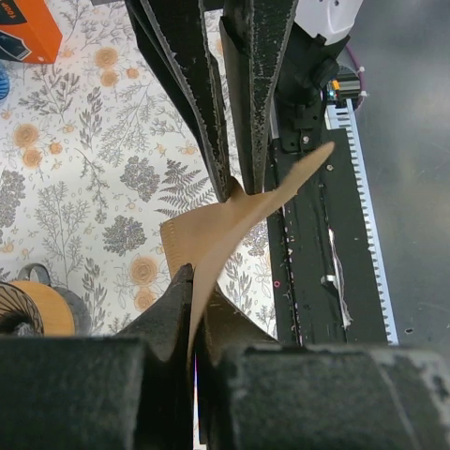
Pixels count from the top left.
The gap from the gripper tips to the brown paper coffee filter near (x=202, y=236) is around 16 mm.
